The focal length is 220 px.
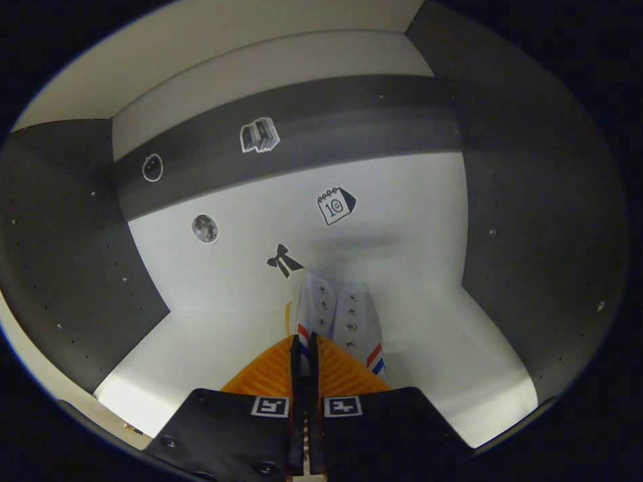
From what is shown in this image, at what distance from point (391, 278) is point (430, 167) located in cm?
15.8

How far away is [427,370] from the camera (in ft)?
0.494

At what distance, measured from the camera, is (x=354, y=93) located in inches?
7.11

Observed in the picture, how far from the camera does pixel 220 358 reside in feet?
0.668

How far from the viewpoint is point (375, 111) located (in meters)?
0.188

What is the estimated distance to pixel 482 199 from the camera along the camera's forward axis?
0.186 m

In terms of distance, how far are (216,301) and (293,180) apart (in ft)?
0.749

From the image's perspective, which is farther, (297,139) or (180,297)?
(180,297)

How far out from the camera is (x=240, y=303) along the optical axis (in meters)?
0.285

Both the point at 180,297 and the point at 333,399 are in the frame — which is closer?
the point at 333,399

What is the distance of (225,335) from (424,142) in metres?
0.365

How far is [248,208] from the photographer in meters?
0.233

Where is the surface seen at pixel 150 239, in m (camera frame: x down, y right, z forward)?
(-0.004, -0.255, 0.253)

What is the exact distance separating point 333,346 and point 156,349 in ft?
0.905

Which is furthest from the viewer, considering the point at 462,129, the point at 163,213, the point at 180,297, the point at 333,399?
the point at 180,297

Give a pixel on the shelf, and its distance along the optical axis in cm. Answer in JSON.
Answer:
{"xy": [195, 348], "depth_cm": 21.8}

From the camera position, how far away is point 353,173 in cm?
21.6

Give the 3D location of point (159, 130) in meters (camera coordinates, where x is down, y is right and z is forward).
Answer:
(-0.172, -0.212, 0.192)
